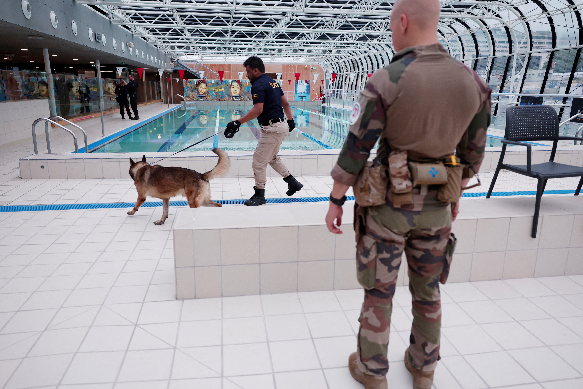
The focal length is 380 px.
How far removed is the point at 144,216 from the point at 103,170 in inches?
79.7

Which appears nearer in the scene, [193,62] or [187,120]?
[187,120]

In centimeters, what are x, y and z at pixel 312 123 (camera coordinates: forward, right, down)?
(1376, 76, -254)

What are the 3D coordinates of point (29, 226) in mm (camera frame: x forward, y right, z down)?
(3546, -2446, 295)

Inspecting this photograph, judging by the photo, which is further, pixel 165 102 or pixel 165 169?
pixel 165 102

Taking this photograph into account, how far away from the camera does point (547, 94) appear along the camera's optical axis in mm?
8393

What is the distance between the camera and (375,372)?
5.20ft

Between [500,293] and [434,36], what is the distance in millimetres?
1812

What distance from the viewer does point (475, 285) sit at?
2569 millimetres

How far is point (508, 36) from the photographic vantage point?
1402 centimetres

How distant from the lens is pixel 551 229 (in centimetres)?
262

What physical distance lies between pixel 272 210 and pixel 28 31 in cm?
780

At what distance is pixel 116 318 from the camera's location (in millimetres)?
2142

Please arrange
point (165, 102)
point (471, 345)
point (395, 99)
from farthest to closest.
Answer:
point (165, 102), point (471, 345), point (395, 99)

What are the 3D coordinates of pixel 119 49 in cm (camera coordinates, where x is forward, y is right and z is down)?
(1378, -620, -521)

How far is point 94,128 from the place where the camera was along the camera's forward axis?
1086cm

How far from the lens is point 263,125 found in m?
3.92

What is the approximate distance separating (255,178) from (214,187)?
4.10 ft

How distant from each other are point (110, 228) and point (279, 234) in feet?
6.44

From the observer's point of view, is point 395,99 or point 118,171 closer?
point 395,99

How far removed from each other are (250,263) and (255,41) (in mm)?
21791

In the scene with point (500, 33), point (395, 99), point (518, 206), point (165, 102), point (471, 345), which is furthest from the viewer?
point (165, 102)

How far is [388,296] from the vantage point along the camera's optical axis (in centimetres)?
154
